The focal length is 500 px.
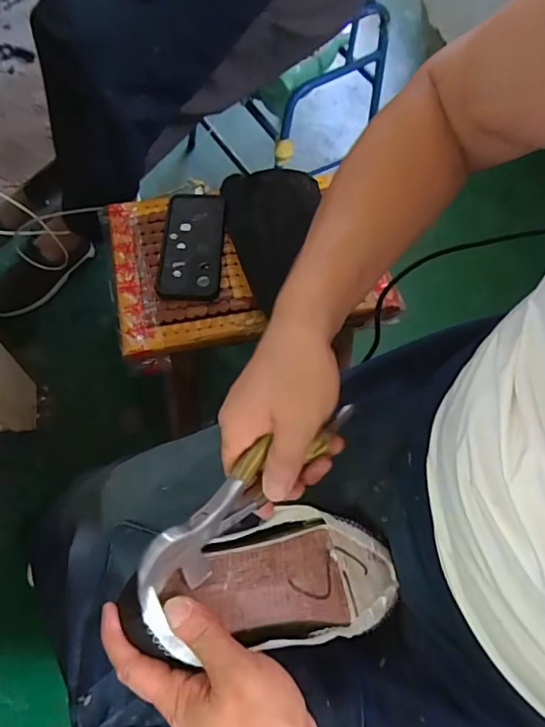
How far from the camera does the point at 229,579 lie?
346mm

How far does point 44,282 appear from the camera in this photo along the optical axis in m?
1.146

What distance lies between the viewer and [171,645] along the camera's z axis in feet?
1.020

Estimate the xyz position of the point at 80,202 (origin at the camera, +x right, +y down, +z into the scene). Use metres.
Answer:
(-0.510, -0.427, 1.287)

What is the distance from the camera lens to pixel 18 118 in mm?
1345

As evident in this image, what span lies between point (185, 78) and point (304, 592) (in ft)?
2.598

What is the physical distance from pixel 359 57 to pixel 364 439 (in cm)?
95.7

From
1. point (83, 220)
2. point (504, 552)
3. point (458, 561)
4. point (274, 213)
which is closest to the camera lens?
point (504, 552)

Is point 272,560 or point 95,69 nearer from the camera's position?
point 272,560

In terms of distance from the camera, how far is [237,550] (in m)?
0.366

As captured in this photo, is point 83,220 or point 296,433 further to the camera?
point 83,220

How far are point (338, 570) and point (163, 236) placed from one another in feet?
1.544

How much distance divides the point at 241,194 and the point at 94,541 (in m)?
0.481

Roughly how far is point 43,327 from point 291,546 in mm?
994

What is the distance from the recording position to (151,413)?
1142mm

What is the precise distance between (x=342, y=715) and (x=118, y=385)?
1058 millimetres

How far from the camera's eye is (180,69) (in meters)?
0.790

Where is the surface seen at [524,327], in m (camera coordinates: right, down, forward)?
(0.146, -0.021, 0.307)

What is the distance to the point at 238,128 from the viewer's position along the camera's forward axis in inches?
50.28

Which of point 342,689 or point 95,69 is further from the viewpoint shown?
point 95,69

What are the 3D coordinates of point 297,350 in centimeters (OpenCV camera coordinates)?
(1.5, -0.8, 33.2)

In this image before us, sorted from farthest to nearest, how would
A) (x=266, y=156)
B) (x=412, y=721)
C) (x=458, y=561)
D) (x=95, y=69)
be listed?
(x=266, y=156) → (x=95, y=69) → (x=412, y=721) → (x=458, y=561)

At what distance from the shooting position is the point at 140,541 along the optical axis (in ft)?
1.481
